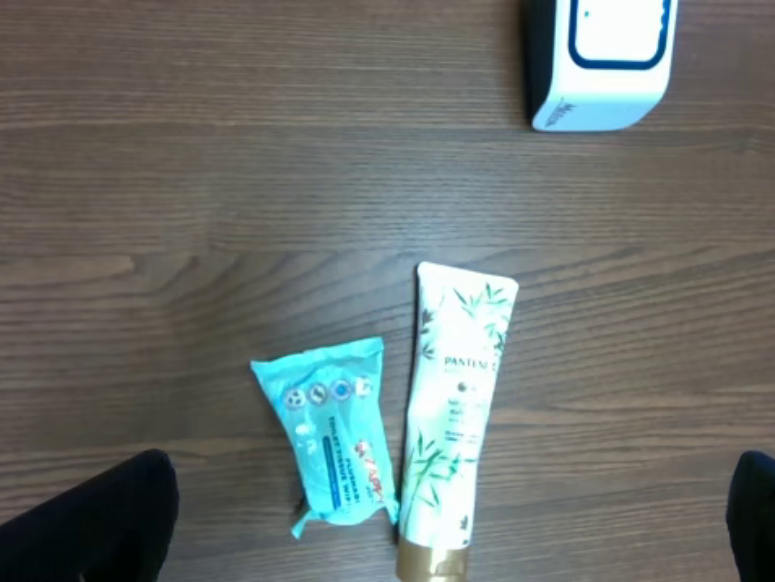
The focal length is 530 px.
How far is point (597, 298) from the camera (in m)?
0.417
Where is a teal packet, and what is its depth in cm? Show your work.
Pixel: (320, 382)
Opposite edges: (316, 350), (351, 524)
Size in pixels = √((351 - 316)² + (524 - 350)²) = 177 px
Physical size ≈ 11.6 cm
Distance from the camera = focal length · physical size / size in pixels = 530 · 11.6 / 177 = 34.7 cm
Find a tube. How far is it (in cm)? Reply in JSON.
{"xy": [465, 298], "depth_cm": 37.3}
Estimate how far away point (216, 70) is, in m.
0.363
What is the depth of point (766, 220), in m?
0.454
